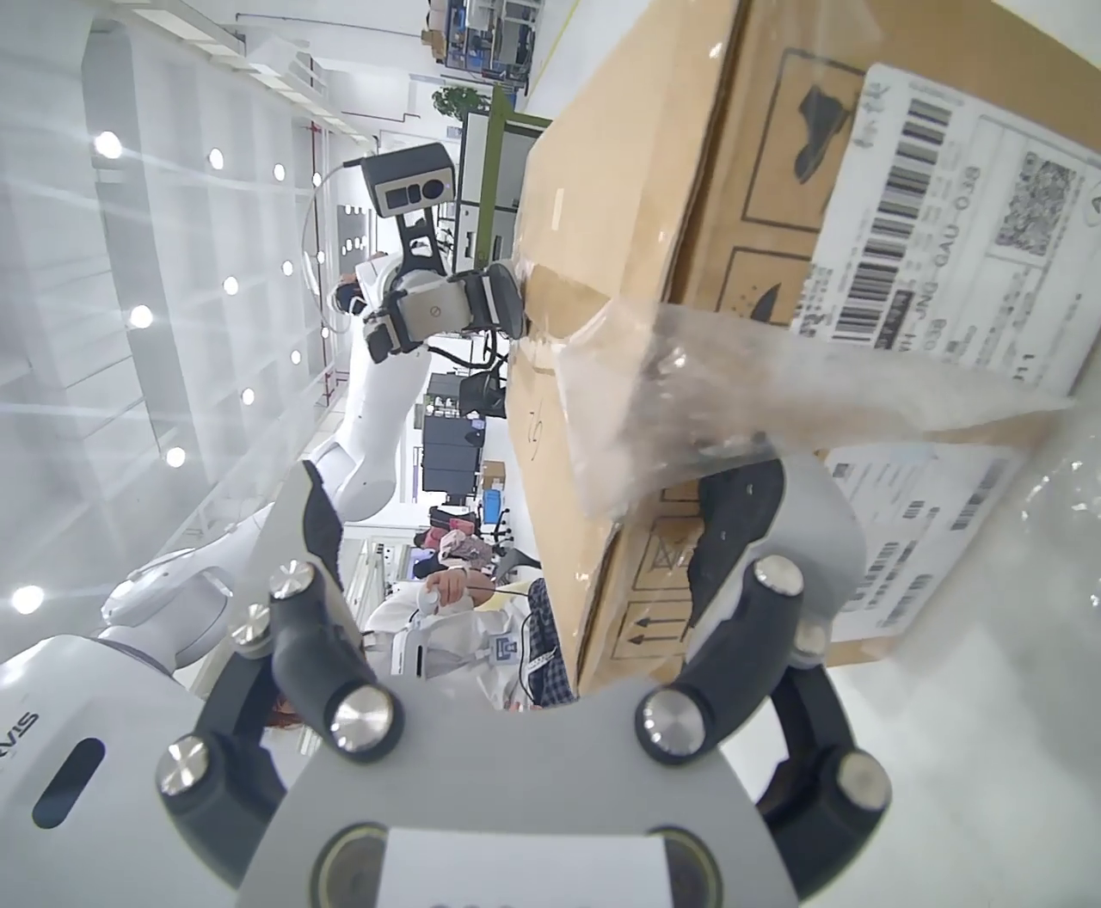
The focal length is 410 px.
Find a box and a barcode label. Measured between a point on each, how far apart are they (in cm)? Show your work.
Box: at (693, 174), depth ≈ 8.2 cm
Barcode label: at (926, 121), depth ≈ 7.6 cm
Offset in the image plane ≈ 5.4 cm
Depth offset = 8.2 - 7.6 = 0.6 cm
Distance = √(offset in the image plane² + depth offset²) = √(5.4² + 0.6²) = 5.4 cm
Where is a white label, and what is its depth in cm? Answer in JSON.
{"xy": [426, 868], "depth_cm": 4.3}
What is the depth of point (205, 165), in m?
4.285
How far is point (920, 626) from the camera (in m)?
0.167
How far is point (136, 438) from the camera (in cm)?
402.6
